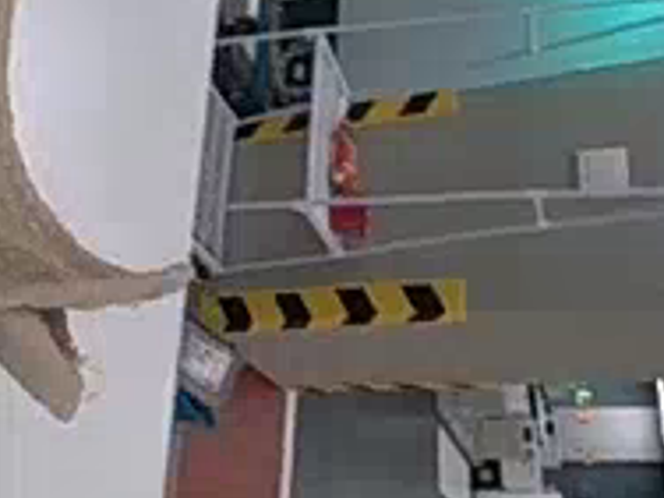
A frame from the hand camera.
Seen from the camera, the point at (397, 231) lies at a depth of 7.2 ft.
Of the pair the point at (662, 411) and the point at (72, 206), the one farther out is the point at (662, 411).
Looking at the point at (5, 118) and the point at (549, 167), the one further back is the point at (549, 167).
